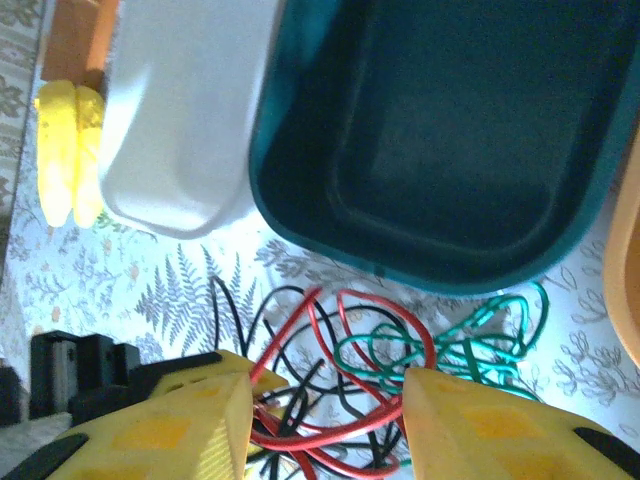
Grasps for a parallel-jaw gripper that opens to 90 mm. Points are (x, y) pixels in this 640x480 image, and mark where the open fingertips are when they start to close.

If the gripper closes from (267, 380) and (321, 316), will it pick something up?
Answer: Yes

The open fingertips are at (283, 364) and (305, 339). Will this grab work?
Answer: Yes

